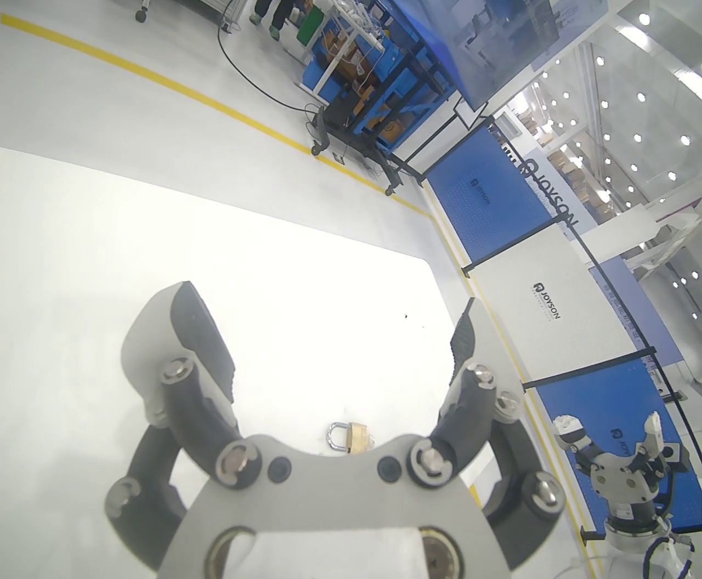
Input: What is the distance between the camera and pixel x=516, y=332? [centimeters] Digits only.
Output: 273.8
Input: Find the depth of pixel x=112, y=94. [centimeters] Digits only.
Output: 113.8
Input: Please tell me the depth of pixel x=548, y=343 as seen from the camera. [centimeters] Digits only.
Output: 252.0
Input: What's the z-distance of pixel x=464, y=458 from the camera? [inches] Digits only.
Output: 2.5
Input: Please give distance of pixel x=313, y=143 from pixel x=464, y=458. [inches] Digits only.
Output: 100.7
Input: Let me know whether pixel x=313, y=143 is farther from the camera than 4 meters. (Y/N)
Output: N.
